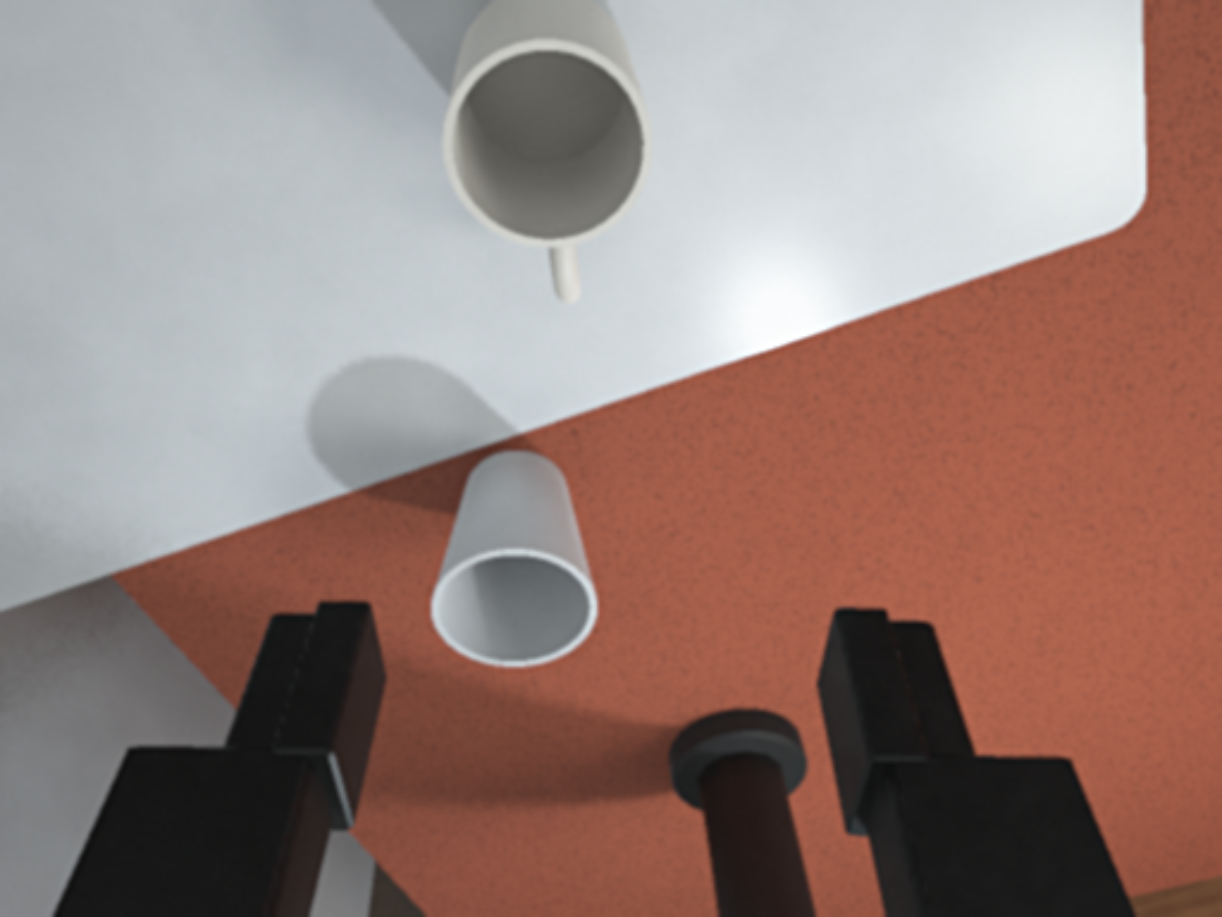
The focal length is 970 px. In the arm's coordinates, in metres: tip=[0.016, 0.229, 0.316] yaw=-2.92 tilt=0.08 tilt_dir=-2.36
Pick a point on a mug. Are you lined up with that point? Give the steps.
Mug: at (547, 127)
Going straight down, the gripper lands at: (557, 88)
Gap right in the image ≈ -0.004 m
Gap up in the image ≈ -0.015 m
Image right, in the arm's axes = (cos(yaw), sin(yaw)) = (cos(-2.92), sin(-2.92)) = (-0.976, -0.220)
Image up, in the arm's axes = (-sin(yaw), cos(yaw)) = (0.220, -0.976)
Move = gap right * image right + gap up * image up = -0.004 * (-0.976, -0.220) + (-0.015) * (0.220, -0.976) = (0.001, 0.016) m
New position = tip + move = (0.016, 0.229) + (0.001, 0.016) = (0.017, 0.245) m
Distance to move = sqrt(0.001^2 + 0.016^2) = 0.016 m
Lined up (within 0.02 m)? 0.016 < 0.02, so yes
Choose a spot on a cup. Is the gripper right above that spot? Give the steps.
Cup: at (514, 588)
Going straight down, the gripper lands at: (557, 88)
Gap right in the image ≈ -0.027 m
Gap up in the image ≈ -0.232 m
Image right, in the arm's axes = (cos(yaw), sin(yaw)) = (cos(-2.92), sin(-2.92)) = (-0.976, -0.220)
Image up, in the arm's axes = (-sin(yaw), cos(yaw)) = (0.220, -0.976)
Move = gap right * image right + gap up * image up = -0.027 * (-0.976, -0.220) + (-0.232) * (0.220, -0.976) = (-0.025, 0.232) m
New position = tip + move = (0.016, 0.229) + (-0.025, 0.232) = (-0.009, 0.461) m
Distance to move = sqrt((-0.025)^2 + 0.232^2) = 0.233 m
Lined up (within 0.02 m)? 0.233 >= 0.02, so no
